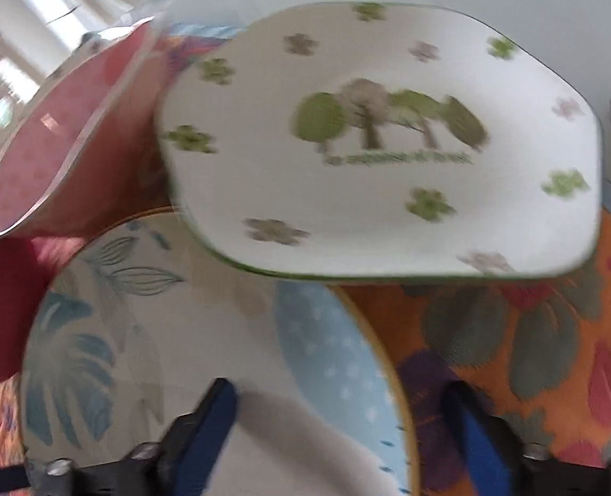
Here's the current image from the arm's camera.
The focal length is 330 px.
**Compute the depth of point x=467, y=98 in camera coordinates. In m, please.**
0.125 metres

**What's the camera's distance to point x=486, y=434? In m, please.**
0.067 metres

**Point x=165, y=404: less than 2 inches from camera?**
No

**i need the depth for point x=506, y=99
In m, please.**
0.120 metres

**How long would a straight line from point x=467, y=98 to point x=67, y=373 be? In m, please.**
0.220 metres

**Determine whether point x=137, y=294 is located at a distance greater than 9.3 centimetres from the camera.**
Yes

